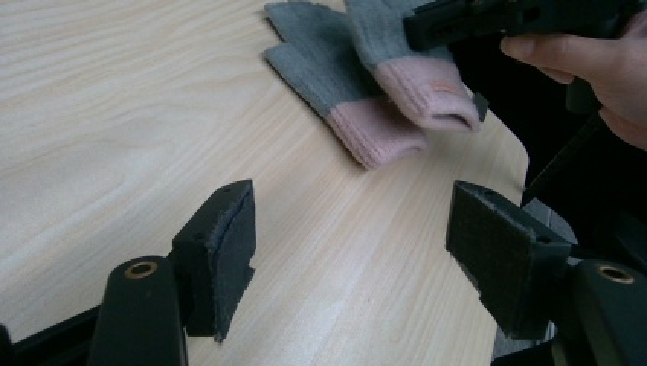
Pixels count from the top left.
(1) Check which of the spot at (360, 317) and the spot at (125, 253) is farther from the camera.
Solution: The spot at (360, 317) is deeper.
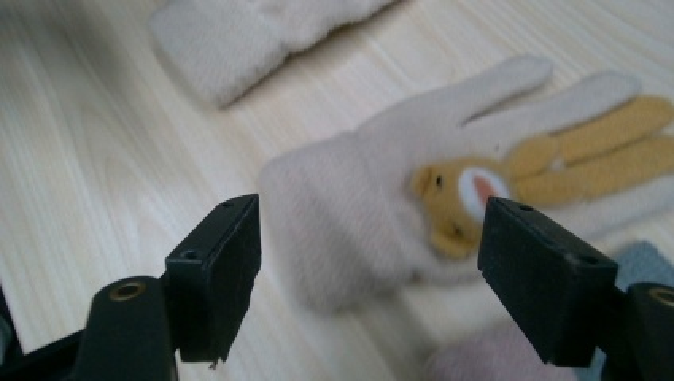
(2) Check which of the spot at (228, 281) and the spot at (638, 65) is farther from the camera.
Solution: The spot at (638, 65) is deeper.
